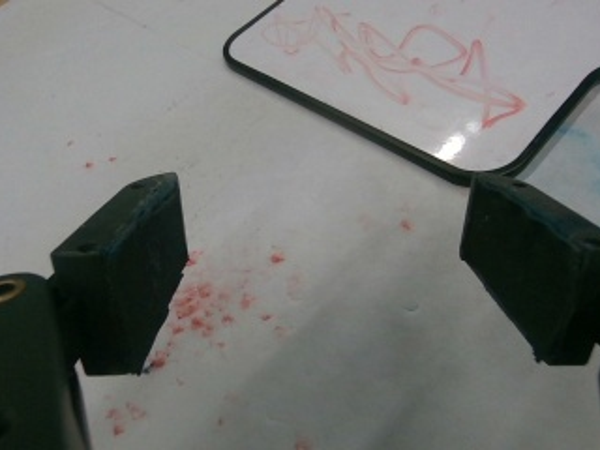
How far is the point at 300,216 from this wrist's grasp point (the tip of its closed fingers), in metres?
0.04

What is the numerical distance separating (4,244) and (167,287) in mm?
127

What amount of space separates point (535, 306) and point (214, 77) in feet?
0.60

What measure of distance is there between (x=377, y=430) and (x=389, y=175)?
8.6cm

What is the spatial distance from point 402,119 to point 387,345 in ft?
0.29

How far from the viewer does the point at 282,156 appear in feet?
0.56

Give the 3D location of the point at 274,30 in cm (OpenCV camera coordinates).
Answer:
(-1.3, -10.3, 21.5)

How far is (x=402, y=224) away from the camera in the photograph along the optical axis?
14.0 centimetres

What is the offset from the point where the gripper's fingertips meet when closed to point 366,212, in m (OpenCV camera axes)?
(0.018, 0.000, 0.037)

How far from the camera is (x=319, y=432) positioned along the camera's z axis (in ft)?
0.36

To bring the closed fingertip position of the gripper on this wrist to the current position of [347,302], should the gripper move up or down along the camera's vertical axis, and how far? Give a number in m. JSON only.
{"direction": "down", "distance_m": 0.029}

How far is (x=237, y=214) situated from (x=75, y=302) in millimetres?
87

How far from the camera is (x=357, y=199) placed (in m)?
0.15

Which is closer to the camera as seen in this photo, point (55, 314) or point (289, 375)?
point (55, 314)

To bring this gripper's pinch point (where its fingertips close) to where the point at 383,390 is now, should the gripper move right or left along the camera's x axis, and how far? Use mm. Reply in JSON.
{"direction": "right", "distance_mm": 17}

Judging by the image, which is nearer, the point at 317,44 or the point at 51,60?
the point at 317,44

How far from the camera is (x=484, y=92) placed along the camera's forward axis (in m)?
0.16

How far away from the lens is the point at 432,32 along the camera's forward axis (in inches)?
7.27

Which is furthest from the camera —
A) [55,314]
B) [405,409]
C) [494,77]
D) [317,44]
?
[317,44]

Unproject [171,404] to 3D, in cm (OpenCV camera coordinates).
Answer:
(-3.9, 5.5, 12.4)

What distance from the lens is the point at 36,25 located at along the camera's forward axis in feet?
0.96

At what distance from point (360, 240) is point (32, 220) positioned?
0.15 meters

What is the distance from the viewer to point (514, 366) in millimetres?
109

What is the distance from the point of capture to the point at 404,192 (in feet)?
0.48

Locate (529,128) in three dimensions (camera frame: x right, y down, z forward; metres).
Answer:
(0.083, -0.035, 0.145)

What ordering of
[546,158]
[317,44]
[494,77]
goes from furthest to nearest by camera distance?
[317,44] → [494,77] → [546,158]

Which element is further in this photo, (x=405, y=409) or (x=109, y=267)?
(x=405, y=409)
